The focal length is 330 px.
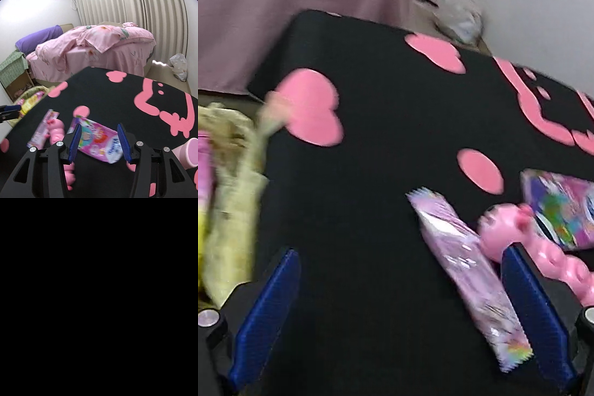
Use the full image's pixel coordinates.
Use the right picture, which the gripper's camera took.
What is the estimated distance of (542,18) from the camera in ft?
3.912

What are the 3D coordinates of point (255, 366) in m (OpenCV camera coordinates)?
(-0.036, 0.044, 0.072)

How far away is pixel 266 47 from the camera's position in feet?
1.432

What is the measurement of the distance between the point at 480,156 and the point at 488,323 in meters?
0.152

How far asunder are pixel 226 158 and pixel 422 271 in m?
0.148

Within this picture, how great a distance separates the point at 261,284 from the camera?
0.094 meters

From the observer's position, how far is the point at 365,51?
1.033 ft

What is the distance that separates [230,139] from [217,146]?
0.011 m

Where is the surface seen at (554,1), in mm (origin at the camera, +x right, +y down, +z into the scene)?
(675, -813, 1107)

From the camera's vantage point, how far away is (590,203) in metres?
0.265

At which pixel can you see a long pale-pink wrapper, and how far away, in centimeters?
[470, 267], 18.0 centimeters

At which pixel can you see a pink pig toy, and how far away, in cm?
(560,262), 19.4 cm

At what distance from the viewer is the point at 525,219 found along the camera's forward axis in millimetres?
187

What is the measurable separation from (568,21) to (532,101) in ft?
3.242

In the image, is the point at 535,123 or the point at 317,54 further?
the point at 535,123

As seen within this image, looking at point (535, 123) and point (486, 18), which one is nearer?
point (535, 123)

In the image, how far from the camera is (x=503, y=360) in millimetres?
151

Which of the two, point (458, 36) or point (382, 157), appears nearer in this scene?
point (382, 157)

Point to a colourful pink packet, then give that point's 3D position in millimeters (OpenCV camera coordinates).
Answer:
(565, 209), at (134, 11, 241)

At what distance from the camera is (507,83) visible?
394 millimetres
